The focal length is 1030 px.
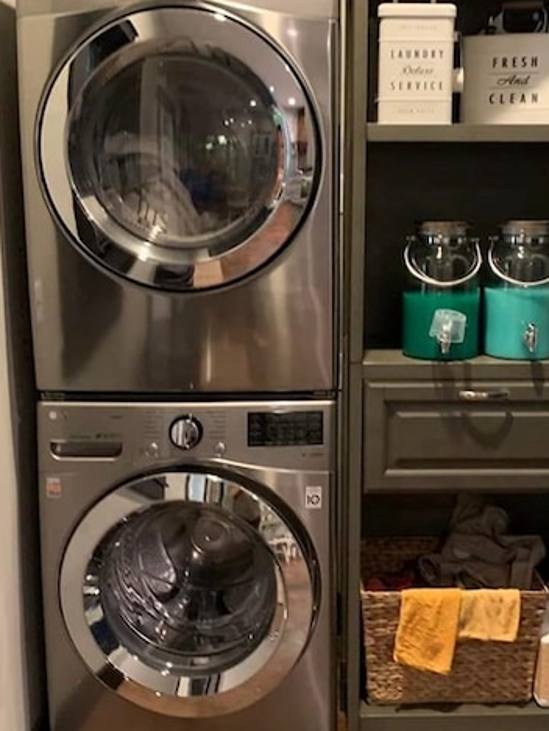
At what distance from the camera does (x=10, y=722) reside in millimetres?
2150

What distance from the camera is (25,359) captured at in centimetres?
224

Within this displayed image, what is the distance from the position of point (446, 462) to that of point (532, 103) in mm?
771

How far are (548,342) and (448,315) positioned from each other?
0.23 m

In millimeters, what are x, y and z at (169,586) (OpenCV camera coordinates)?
(-231, 489, 2303)

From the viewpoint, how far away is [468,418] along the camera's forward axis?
213 cm

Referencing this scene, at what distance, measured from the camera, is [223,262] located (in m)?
2.02

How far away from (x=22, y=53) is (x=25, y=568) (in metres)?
1.07

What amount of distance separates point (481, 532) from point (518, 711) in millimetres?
423

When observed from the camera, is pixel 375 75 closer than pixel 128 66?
No

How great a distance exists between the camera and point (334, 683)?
223 cm

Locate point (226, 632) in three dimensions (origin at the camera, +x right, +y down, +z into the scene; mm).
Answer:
(-102, 580, 2263)

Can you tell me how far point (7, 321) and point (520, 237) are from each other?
3.55 feet

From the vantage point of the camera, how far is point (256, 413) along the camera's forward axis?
208cm

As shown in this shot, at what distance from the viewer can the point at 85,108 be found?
6.59 ft

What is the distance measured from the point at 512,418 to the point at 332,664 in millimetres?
649

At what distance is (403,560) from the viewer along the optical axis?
253cm

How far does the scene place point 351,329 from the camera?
2.12 m

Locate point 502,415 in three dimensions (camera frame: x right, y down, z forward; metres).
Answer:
(0.48, 0.10, 2.13)

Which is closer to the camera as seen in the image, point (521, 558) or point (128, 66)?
point (128, 66)
